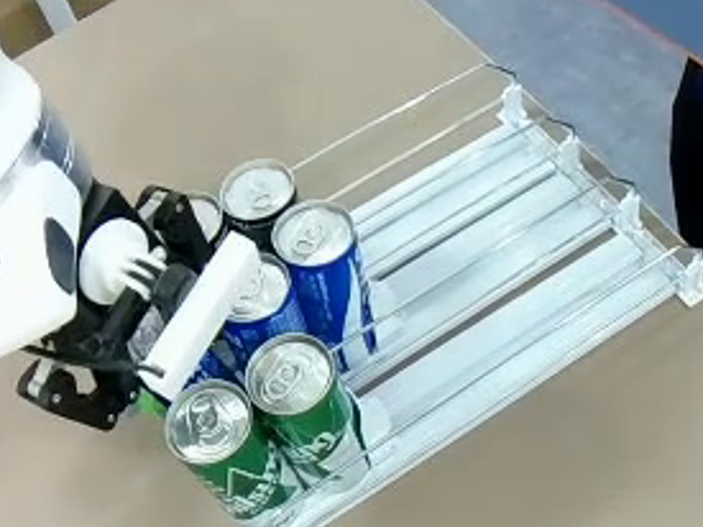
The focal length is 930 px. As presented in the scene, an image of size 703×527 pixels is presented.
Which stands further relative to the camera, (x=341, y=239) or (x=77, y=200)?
(x=341, y=239)

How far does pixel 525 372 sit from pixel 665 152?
4.504 ft

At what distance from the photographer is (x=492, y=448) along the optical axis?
2.012 ft

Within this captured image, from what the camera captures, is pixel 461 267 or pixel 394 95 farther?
pixel 394 95

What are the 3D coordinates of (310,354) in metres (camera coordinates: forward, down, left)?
(0.522, 0.051, 0.024)

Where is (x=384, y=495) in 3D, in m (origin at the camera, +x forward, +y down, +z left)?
(0.610, 0.156, -0.021)

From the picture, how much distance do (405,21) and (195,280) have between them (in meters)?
0.553

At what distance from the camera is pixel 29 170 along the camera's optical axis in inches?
14.79

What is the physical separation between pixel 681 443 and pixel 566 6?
5.770ft

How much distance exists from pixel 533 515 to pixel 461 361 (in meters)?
0.125

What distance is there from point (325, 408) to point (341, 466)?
0.085 meters

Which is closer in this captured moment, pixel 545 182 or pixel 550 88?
pixel 545 182

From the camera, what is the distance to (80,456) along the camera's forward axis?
67.4 cm

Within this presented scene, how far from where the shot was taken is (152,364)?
382 millimetres

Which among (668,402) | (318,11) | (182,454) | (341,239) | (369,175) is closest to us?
(182,454)

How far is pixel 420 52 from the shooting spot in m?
0.849

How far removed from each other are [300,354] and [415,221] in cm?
23.7

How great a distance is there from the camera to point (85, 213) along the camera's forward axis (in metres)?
0.406

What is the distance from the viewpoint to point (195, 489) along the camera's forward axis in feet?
2.099

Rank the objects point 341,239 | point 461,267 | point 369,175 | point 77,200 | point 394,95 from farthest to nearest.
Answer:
point 394,95, point 369,175, point 461,267, point 341,239, point 77,200

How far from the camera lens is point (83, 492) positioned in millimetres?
656

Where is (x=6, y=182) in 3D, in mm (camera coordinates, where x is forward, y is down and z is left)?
(369, -35, 145)

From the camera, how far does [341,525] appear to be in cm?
60.2
